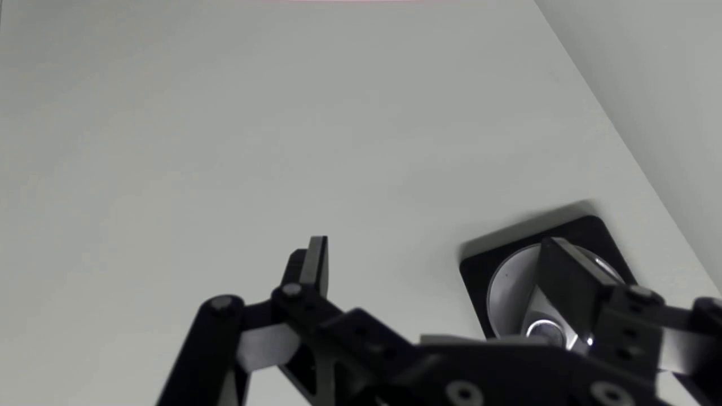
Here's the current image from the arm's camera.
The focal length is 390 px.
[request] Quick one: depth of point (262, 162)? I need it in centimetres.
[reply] 34.0
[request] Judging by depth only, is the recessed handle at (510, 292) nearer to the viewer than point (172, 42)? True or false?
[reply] true
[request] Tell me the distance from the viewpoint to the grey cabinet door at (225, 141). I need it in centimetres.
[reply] 36.3
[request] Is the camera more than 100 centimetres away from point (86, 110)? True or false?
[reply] false
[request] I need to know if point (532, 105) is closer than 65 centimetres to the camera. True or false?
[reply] true
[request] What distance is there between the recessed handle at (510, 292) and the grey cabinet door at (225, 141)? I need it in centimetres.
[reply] 27.6
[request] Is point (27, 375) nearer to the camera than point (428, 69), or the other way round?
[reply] point (428, 69)
